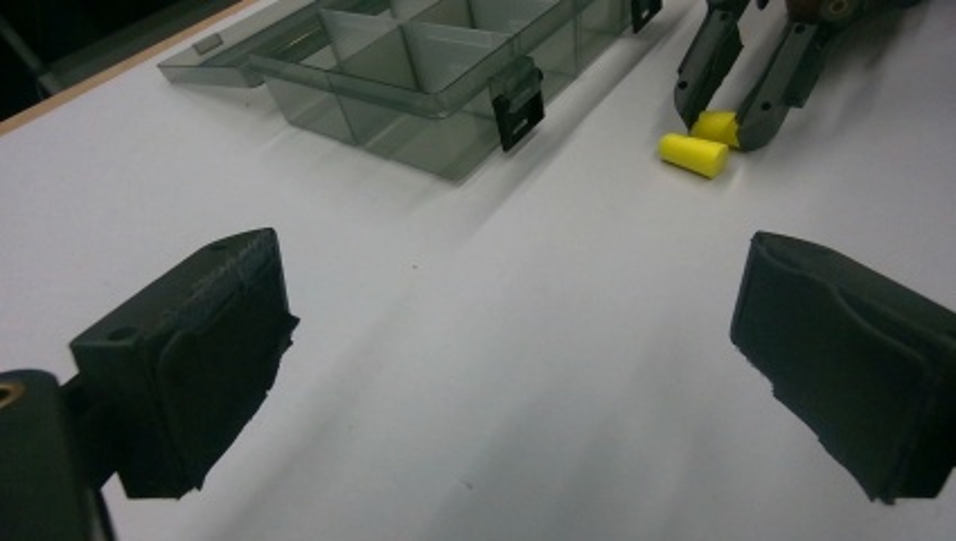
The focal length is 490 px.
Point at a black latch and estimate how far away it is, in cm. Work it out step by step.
Pixel: (515, 84)
Edges: (516, 61), (516, 143)
Size in pixels = 143 - 61 = 82 px
Real size ~ 3.2 cm
Depth = focal length * real size / size in pixels = 490 * 3.2 / 82 = 19.1 cm
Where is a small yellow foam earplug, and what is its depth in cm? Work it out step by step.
Pixel: (697, 154)
Edges: (658, 148), (724, 162)
Size in pixels = sqrt((724 - 658)**2 + (162 - 148)**2) = 67 px
Real size ~ 2.4 cm
Depth = focal length * real size / size in pixels = 490 * 2.4 / 67 = 17.6 cm
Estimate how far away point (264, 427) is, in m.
0.144
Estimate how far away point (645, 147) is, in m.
0.202
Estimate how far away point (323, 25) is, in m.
0.259
